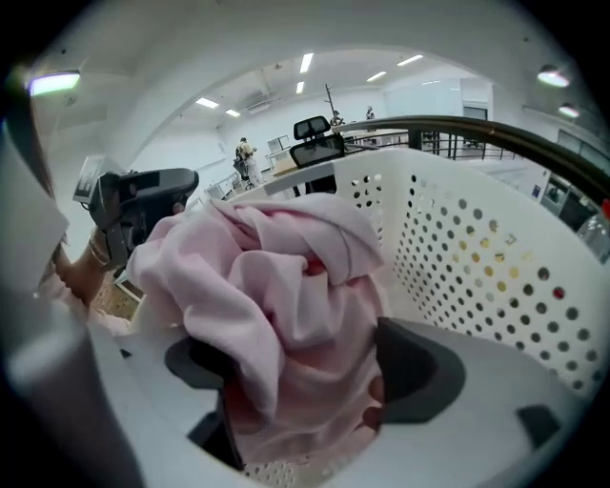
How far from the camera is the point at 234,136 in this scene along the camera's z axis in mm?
5194

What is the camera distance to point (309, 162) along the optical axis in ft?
4.209

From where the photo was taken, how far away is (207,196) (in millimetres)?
3971

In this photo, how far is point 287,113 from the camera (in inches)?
190.82

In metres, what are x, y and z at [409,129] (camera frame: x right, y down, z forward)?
(0.553, -0.637, 0.549)

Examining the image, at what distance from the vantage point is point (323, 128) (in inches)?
44.33

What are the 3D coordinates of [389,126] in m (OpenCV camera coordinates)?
(0.524, -0.768, 0.682)

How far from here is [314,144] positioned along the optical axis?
1211mm

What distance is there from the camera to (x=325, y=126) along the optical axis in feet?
3.649

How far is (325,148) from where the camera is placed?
122.4 cm

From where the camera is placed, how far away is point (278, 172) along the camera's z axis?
54.22 inches

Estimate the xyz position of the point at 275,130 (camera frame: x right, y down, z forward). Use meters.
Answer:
(-1.340, -5.119, 5.228)
